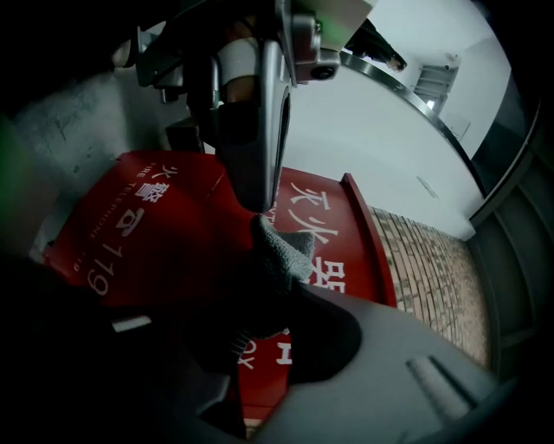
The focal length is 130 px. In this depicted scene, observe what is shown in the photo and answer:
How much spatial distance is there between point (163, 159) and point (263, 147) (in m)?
0.283

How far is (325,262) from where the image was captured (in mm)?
132

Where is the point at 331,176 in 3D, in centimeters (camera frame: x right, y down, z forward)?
(22.5, -17.1, 48.8)

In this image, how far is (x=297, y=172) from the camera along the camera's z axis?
23.2cm

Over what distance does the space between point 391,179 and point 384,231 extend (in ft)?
0.816

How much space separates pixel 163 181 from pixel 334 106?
1.912ft

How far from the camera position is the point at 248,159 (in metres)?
0.061

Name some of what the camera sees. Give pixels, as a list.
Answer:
- small grey cloth (281, 248)

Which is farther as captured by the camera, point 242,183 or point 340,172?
point 340,172

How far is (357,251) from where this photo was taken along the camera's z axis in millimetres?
146

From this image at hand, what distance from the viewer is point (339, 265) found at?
131 mm

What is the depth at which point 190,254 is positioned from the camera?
0.375ft

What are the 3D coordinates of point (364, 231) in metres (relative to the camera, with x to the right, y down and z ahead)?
(0.124, 0.018, 0.161)

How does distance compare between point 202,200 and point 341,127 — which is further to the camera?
point 341,127

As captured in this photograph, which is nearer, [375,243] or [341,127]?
[375,243]

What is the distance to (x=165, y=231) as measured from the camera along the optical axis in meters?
0.123

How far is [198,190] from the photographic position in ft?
0.548

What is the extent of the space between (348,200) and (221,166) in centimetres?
23.0
